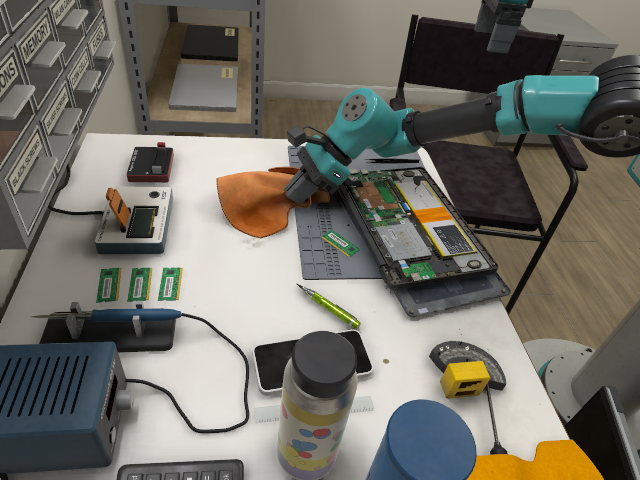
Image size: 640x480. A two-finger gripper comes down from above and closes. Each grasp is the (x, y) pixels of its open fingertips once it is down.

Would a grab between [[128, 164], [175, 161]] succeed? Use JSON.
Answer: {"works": true}

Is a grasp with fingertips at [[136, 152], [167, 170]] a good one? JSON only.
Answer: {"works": false, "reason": "too_narrow"}

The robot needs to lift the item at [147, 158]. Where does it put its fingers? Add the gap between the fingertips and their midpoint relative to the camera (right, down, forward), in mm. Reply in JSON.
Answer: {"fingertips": [[127, 163], [174, 166]], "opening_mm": 90, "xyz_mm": [-335, -148, 957]}

